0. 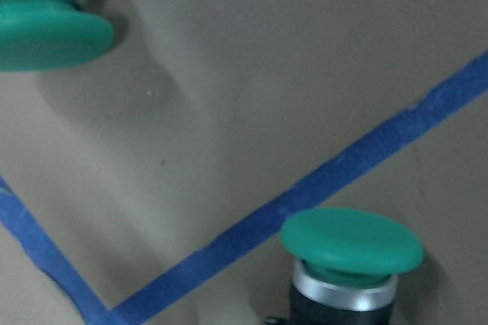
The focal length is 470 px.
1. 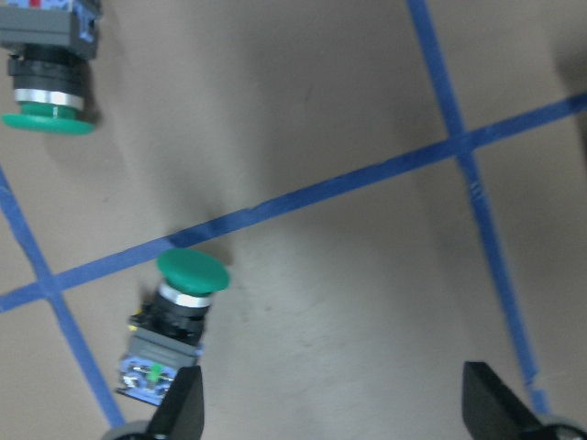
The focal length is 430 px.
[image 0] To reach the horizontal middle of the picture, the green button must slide left.
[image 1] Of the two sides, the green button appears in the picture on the left.
